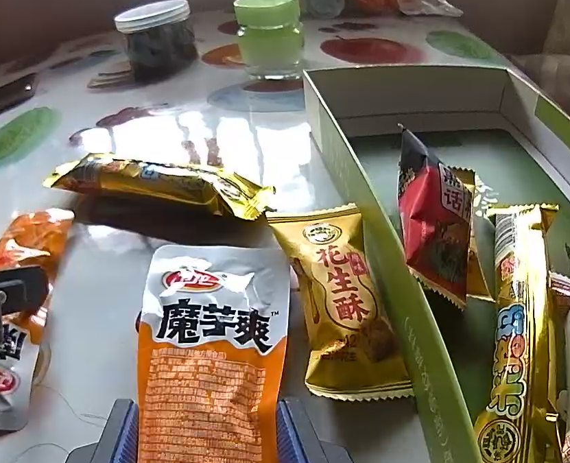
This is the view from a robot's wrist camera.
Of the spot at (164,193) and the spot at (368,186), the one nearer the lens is the spot at (368,186).
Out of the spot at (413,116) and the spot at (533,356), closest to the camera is the spot at (533,356).
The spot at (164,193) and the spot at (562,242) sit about 197 mm from each other.
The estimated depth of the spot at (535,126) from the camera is 233 mm.
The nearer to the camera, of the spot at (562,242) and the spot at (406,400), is the spot at (406,400).
